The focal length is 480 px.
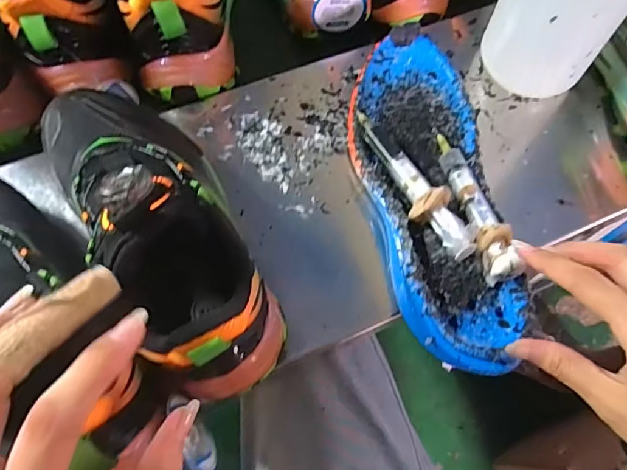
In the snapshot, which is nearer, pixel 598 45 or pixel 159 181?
pixel 159 181

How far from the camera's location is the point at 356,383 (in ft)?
1.295

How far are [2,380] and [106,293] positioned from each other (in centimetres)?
4.5

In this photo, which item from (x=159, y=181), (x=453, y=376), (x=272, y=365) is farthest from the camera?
(x=453, y=376)

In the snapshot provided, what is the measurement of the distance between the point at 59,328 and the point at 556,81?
15.80 inches

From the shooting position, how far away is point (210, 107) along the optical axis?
41.7 centimetres

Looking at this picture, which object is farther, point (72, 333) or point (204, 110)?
point (204, 110)

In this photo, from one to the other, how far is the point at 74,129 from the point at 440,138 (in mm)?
261

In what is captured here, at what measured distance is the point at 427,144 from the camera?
376 mm

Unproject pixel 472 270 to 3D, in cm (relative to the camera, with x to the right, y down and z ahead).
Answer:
(11.0, 2.5, 32.5)

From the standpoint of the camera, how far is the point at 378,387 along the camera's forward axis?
412 mm

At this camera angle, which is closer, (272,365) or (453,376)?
(272,365)

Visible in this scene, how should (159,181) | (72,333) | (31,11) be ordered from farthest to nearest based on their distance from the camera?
1. (31,11)
2. (159,181)
3. (72,333)

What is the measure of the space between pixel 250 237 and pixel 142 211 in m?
0.137

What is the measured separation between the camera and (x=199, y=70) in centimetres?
40.9

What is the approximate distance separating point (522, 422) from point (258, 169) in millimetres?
896

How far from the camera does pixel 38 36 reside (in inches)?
13.67

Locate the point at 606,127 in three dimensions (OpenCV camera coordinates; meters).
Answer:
(0.262, -0.096, 0.418)

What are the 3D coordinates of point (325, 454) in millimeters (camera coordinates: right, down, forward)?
(10, 172, 372)

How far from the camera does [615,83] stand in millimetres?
404

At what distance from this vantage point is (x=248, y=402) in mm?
427

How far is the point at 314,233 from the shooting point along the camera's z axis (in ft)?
1.214

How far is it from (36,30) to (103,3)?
0.065 metres
